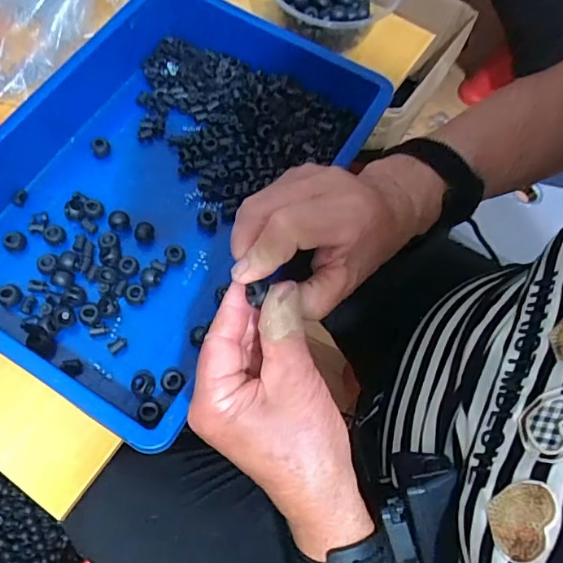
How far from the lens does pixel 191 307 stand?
38.7cm

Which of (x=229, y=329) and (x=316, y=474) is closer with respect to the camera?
(x=316, y=474)

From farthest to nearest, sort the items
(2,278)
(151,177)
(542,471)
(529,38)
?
(529,38), (151,177), (2,278), (542,471)

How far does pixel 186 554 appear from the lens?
33.6 centimetres

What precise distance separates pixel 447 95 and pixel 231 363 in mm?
1226

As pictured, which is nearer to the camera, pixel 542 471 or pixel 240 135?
pixel 542 471

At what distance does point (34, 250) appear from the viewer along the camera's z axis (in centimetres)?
38.7

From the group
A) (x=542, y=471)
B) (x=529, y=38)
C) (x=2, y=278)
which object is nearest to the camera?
(x=542, y=471)

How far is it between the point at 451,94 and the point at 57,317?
1.205 meters

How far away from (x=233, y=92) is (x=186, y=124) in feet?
0.175

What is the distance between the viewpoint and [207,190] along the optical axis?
428mm

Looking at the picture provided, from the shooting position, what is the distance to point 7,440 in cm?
31.9

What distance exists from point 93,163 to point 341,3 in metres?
0.293

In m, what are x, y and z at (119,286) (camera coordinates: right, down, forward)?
(-0.132, 0.004, 0.374)

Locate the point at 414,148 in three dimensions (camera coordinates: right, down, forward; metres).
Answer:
(0.083, -0.086, 0.338)

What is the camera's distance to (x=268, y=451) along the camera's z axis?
0.232 m

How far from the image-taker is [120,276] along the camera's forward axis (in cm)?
38.1

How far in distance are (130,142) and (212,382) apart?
0.296 m

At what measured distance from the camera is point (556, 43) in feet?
3.640

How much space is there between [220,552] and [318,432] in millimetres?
172

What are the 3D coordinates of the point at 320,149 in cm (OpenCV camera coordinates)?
(3.1, -11.7, 44.6)

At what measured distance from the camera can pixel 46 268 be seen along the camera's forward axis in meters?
0.368

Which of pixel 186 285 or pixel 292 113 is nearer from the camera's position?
pixel 186 285
